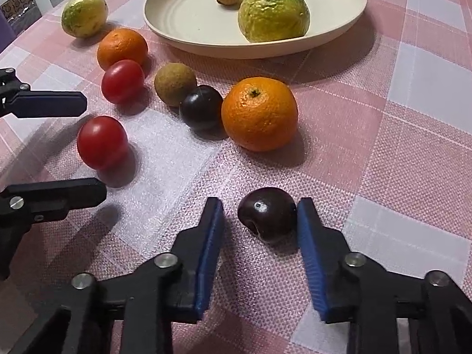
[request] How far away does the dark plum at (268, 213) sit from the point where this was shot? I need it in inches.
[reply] 4.5 in
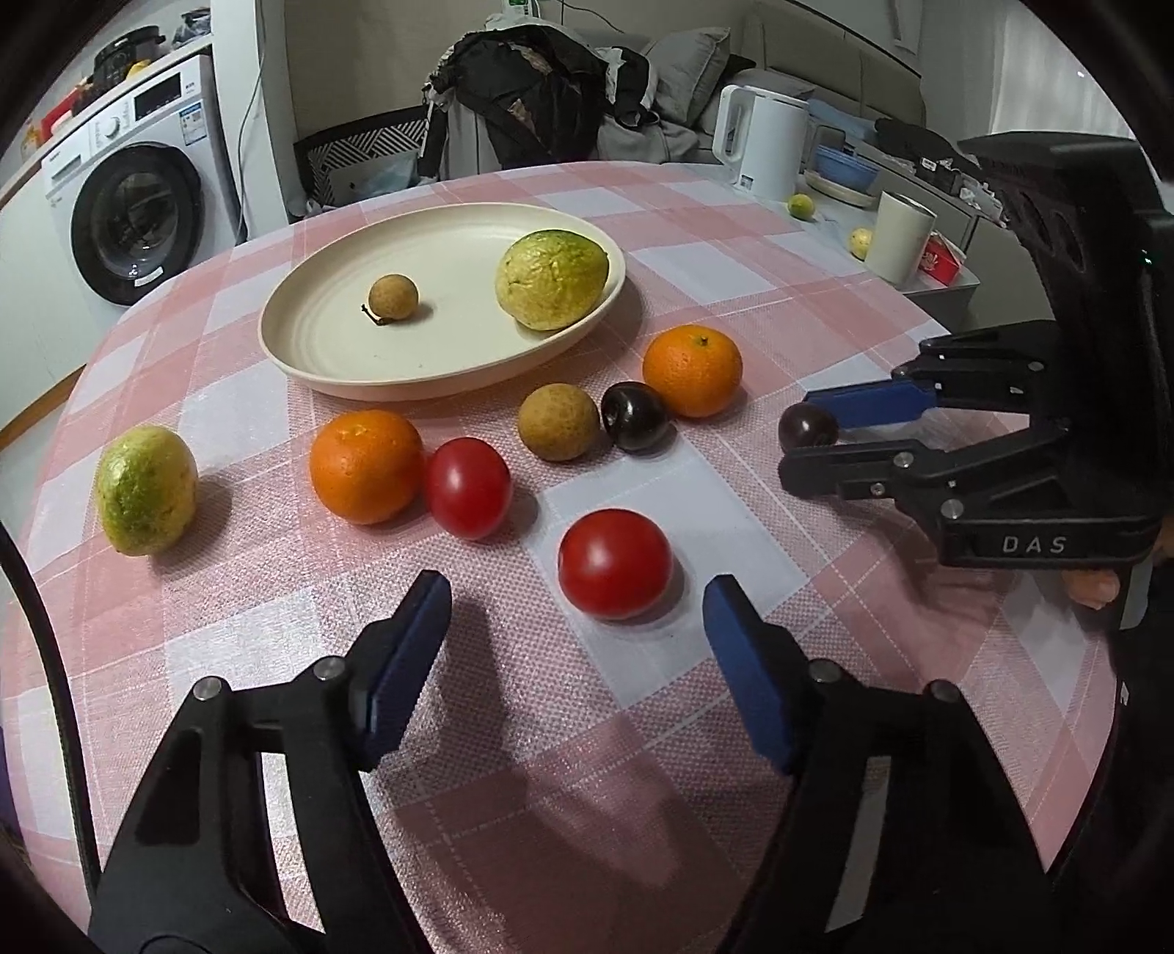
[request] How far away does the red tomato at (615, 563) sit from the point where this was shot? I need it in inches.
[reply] 4.3 in
